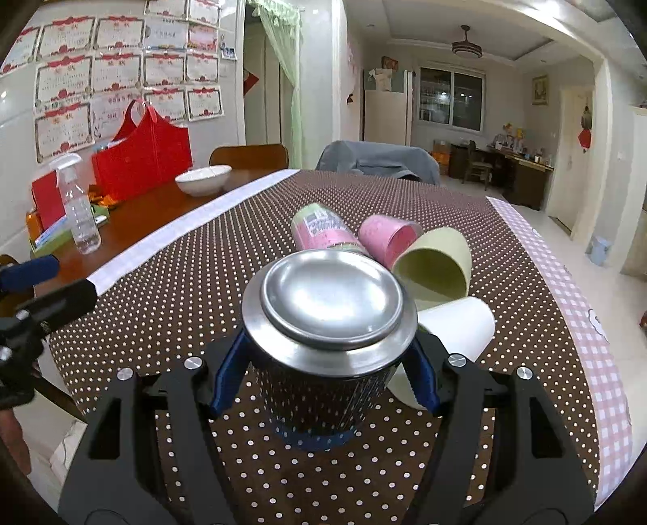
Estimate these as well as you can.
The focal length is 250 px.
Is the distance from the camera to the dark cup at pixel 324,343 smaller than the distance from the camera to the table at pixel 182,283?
yes
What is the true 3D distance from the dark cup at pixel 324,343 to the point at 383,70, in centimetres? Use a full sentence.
Taking depth into account, the dark cup at pixel 324,343 and the point at 383,70 are 395.8 cm apart.
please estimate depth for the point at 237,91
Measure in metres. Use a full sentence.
Looking through the camera, the point at 237,91 is about 1.289 m away.
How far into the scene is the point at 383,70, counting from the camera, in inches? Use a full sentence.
The point at 383,70 is at a depth of 113.5 in.
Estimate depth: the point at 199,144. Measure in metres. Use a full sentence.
In camera coordinates, the point at 199,144 has a depth of 1.132 m.
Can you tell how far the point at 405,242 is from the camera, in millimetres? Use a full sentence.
The depth of the point at 405,242 is 271 mm.
